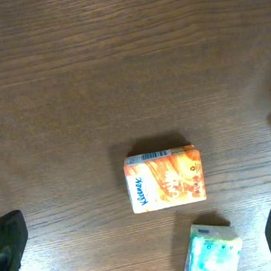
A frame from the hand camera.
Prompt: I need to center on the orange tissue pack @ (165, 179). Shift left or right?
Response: Right.

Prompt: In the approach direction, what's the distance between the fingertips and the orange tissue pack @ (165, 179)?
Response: 12.6 centimeters.

